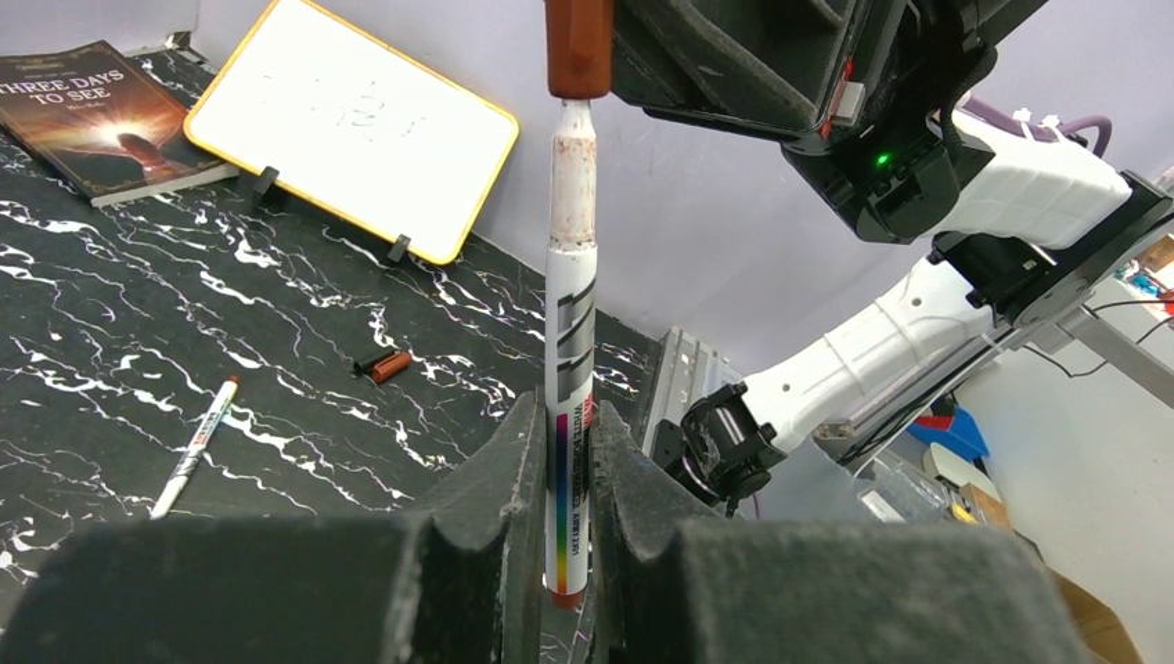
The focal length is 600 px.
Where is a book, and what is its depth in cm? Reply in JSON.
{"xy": [89, 116], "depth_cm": 57.0}
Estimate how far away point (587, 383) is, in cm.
12.7
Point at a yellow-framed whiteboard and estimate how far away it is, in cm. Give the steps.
Location: (353, 125)
Opposite edges: (229, 60), (488, 194)
Apparent size = √((488 - 229)² + (194 - 60)²) = 292 px
Actual size ≈ 30.0 cm
Distance from the camera = focal length · actual size / apparent size = 600 · 30.0 / 292 = 61.6 cm
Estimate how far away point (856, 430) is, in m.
0.832
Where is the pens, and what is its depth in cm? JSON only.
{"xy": [571, 347], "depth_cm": 12.2}
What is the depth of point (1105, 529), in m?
1.875
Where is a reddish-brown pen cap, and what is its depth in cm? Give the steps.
Location: (579, 47)
Opposite edges: (547, 50), (611, 50)
Apparent size = 611 - 547 = 64 px
Actual size ≈ 1.0 cm
Distance from the camera = focal length · actual size / apparent size = 600 · 1.0 / 64 = 9.4 cm
